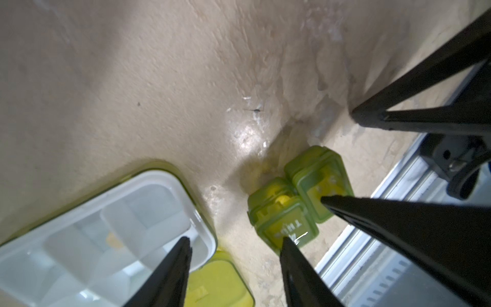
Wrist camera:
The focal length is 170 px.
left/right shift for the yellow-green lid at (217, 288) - left 15 millimetres
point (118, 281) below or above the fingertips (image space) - below
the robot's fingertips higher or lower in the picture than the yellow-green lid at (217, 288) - higher
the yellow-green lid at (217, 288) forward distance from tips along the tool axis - 8 millimetres
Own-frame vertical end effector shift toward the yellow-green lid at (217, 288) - down
